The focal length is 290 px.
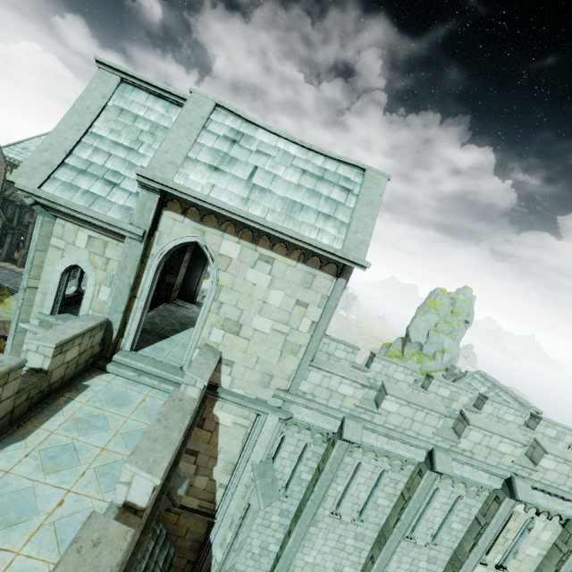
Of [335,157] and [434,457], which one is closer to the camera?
[335,157]

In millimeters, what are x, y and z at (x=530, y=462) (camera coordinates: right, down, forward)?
(9101, 6572, 10648)

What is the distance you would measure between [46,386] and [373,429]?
9573 millimetres

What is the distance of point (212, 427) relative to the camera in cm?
988

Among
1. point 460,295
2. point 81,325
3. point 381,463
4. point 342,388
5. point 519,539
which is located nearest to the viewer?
point 81,325

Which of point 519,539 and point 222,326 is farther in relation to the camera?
point 519,539

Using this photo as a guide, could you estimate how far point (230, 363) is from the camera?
9.45 metres

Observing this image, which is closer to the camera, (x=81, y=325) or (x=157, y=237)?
(x=81, y=325)

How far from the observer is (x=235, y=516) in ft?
33.0

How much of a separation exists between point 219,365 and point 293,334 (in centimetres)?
266

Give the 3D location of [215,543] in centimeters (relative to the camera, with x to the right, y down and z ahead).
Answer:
(-255, 937, 1039)

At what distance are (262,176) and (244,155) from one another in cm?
85

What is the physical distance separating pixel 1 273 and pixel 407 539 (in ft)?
176

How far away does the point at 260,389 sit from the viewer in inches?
380

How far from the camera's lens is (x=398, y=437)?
32.5ft

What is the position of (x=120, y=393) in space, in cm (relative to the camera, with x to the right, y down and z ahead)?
(-466, 303, 804)

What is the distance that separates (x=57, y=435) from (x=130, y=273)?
169 inches

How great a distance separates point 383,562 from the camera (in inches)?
420

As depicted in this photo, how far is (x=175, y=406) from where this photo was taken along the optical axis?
6098mm

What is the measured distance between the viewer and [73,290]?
36.2 feet

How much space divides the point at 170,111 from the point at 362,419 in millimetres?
12280

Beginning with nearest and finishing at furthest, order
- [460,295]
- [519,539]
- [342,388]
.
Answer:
[342,388], [519,539], [460,295]

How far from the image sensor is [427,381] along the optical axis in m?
13.8
